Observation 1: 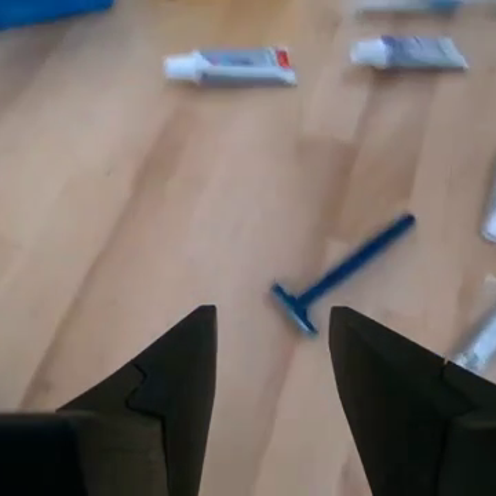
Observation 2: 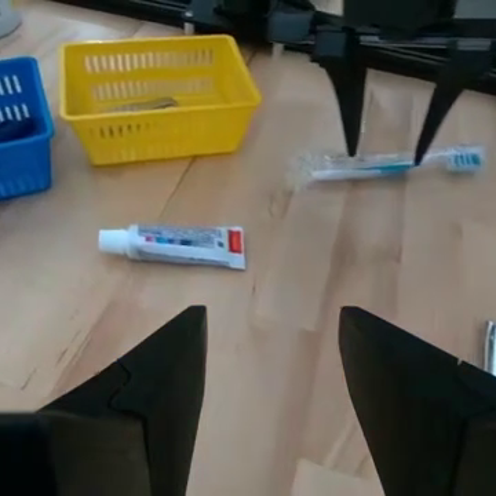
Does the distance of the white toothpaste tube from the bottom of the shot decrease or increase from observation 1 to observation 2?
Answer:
decrease
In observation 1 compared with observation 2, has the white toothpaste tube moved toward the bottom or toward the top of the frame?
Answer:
toward the top
